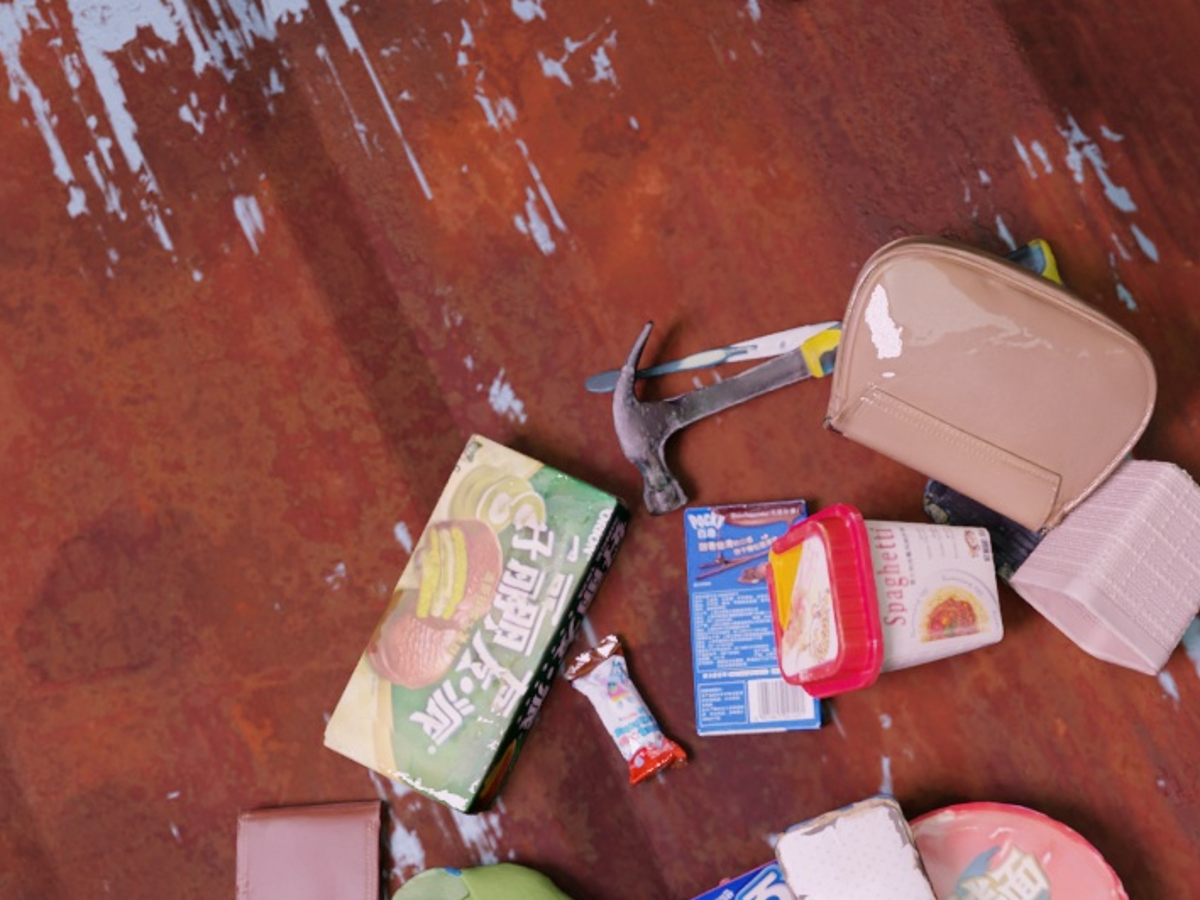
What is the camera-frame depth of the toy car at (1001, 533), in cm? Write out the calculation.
Edges: (923, 494), (1034, 551)
True span across the line of sight ≈ 8.4 cm
Span in the image = sqrt((1034 - 923)^2 + (551 - 494)^2) = 125 px
Focal length ≈ 1550 px
Depth = focal length * true span / span in the image = 1550 * 8.4 / 125 = 104.2 cm
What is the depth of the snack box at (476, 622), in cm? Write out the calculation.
Edges: (551, 466), (395, 781)
True span across the line of sight ≈ 24.1 cm
Span in the image = sqrt((551 - 395)^2 + (781 - 466)^2) = 352 px
Depth = focal length * true span / span in the image = 1550 * 24.1 / 352 = 106.1 cm
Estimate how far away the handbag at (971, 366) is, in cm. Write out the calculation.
Edges: (847, 306), (1134, 446)
True span across the line of sight ≈ 20.6 cm
Span in the image = sqrt((1134 - 847)^2 + (446 - 306)^2) = 319 px
Depth = focal length * true span / span in the image = 1550 * 20.6 / 319 = 100.1 cm
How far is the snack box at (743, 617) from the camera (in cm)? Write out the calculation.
Edges: (743, 503), (759, 734)
True span across the line of sight ≈ 15.9 cm
Span in the image = sqrt((759 - 743)^2 + (734 - 503)^2) = 232 px
Depth = focal length * true span / span in the image = 1550 * 15.9 / 232 = 106.2 cm
